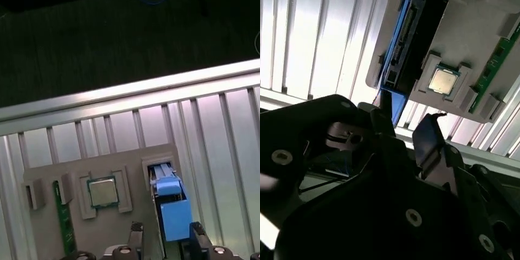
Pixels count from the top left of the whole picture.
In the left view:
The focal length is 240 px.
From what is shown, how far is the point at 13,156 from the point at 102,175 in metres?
0.125

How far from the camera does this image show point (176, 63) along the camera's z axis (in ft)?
3.624

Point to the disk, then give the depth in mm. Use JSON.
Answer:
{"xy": [176, 221], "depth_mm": 167}

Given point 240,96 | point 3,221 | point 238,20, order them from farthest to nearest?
point 238,20 → point 3,221 → point 240,96

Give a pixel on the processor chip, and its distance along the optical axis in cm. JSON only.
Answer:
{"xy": [103, 192], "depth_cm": 31.1}

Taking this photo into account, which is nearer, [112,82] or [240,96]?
[240,96]

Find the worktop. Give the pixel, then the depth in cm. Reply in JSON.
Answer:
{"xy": [250, 162], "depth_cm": 31.5}

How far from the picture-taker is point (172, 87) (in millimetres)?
326

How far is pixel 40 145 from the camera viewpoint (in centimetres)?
33.8

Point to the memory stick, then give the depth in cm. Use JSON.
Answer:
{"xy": [67, 223], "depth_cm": 31.5}

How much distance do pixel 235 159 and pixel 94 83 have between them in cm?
91.0

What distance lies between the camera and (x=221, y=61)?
1.090 m

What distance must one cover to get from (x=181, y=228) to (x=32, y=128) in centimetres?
24.9

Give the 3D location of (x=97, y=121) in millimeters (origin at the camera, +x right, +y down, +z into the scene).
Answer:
(-43, -11, 332)

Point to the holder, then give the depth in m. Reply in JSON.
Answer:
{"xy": [134, 162], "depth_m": 0.320}

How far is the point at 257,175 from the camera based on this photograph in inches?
12.35

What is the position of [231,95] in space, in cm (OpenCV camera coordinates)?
(13.7, -4.7, 31.7)

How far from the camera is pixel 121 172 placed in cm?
31.4

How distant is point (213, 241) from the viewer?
0.318 m

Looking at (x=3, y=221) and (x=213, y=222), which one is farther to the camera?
(x=3, y=221)

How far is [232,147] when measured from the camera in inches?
12.54

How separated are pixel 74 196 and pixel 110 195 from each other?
0.050 metres
